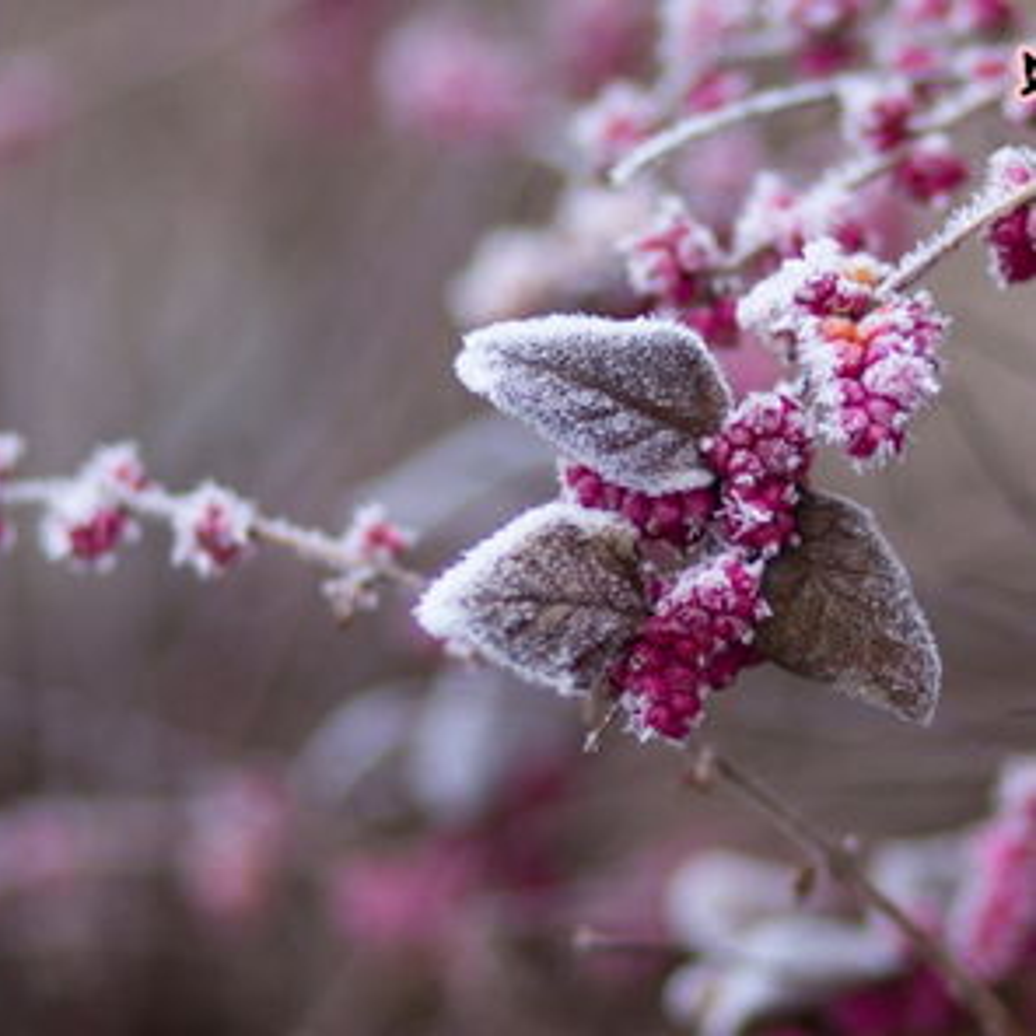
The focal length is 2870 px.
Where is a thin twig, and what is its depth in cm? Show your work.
Pixel: (719, 124)
Edges: (614, 166), (838, 82)
Apparent size = √((838 − 614)² + (166 − 82)²) = 239 px
Real size ≈ 2.2 cm
Distance from the camera = focal length × real size ÷ apparent size = 2870 × 2.2 ÷ 239 = 26.4 cm
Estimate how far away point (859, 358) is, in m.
0.236
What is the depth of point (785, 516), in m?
0.248
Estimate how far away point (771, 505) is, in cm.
24.7
